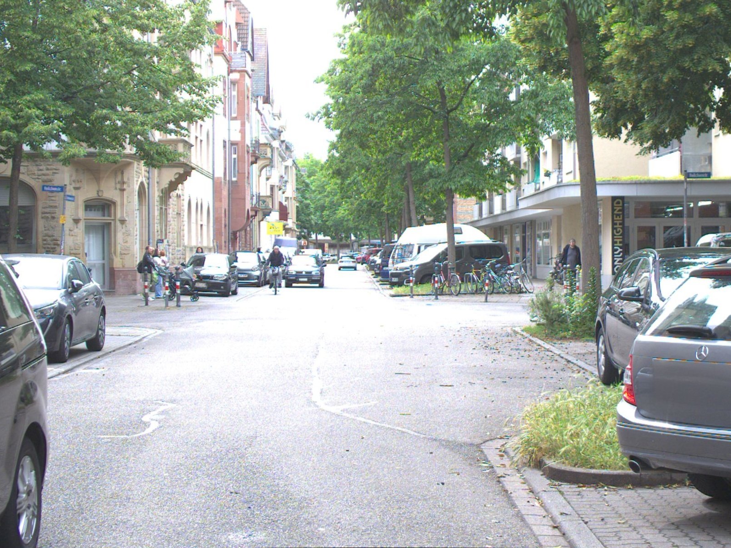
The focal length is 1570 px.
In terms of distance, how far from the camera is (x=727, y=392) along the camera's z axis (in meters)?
7.83

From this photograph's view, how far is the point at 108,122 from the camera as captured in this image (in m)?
43.9

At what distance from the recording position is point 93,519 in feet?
28.7

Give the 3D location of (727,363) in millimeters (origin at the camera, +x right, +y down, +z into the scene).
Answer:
(1819, 449, 7866)

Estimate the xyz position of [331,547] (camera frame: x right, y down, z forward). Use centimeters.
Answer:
(-18, 138, 796)

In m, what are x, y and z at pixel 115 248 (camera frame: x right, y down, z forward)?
(-8.19, -0.82, 51.40)

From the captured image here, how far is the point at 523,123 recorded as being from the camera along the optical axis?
50.7 metres

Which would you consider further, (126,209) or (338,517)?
(126,209)

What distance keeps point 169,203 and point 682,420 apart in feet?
157

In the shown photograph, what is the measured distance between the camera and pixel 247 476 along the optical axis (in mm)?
10409

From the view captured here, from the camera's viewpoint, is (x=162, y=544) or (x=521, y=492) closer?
(x=162, y=544)

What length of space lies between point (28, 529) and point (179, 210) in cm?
5141

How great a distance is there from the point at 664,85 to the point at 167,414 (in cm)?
2231

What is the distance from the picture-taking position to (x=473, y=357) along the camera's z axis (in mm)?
20781

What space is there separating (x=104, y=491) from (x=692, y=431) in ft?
12.6

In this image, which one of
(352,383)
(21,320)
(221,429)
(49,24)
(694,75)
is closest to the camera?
(21,320)

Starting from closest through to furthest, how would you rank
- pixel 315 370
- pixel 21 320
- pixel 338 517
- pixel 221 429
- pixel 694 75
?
1. pixel 21 320
2. pixel 338 517
3. pixel 221 429
4. pixel 315 370
5. pixel 694 75

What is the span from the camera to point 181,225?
58.5 meters

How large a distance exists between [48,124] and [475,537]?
3129 centimetres

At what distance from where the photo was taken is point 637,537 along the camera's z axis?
8127mm

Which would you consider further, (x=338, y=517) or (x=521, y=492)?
(x=521, y=492)

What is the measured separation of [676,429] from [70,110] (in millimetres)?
32856

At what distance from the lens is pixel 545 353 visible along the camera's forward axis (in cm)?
2176
